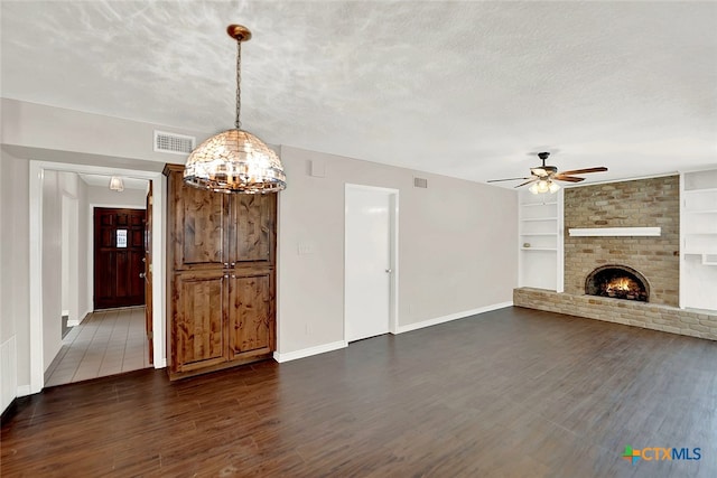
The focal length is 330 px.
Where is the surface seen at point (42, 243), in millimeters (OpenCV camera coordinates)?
(-3008, 43, 3090)

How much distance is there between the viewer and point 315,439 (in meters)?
2.36

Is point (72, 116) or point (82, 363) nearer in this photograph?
point (72, 116)

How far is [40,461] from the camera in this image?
6.86ft

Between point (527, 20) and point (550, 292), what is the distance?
19.9 ft

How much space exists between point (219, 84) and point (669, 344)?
20.5ft

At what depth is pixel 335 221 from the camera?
4227 millimetres

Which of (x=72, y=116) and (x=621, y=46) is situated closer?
(x=621, y=46)

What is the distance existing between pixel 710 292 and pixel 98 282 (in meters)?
10.7

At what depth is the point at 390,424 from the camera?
254cm

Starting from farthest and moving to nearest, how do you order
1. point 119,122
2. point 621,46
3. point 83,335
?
point 83,335
point 119,122
point 621,46

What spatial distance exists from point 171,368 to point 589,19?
420 centimetres

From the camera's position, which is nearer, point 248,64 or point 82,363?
point 248,64

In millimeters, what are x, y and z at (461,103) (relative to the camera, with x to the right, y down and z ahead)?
(839, -1110, 2662)

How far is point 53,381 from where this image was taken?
3.22m

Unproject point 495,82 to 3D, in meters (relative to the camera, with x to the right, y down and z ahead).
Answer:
(0.97, -1.11, 2.30)

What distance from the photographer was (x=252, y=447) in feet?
7.40

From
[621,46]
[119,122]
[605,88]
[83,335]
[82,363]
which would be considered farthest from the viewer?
[83,335]

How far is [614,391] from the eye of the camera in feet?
10.1

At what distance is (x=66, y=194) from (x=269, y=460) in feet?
17.0

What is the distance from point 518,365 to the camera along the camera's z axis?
146 inches

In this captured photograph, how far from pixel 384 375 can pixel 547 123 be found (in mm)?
2990

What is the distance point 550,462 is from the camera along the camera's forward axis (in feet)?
6.91
